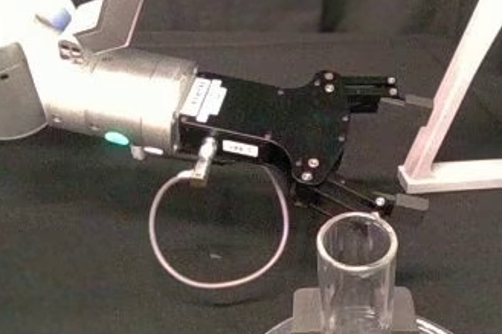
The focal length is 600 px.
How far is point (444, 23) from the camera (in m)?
0.845
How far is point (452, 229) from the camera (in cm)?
47.2
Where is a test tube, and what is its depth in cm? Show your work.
Location: (357, 243)
Endpoints: (322, 320), (391, 320)
Size in pixels = 391 - 322 = 69 px
Real size ≈ 1.5 cm
Distance from the camera = focal length * real size / size in pixels = 600 * 1.5 / 69 = 13.0 cm
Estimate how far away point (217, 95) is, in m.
0.360
